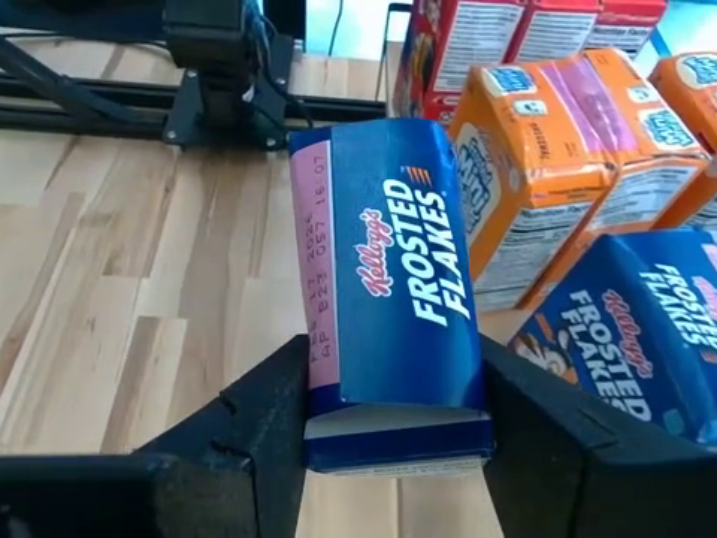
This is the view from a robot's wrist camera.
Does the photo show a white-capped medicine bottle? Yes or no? no
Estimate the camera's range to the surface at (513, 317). 287 millimetres
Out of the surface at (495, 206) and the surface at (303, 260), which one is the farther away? the surface at (495, 206)
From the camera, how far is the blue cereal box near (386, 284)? 89 millimetres
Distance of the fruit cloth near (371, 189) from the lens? fruit cloth not visible
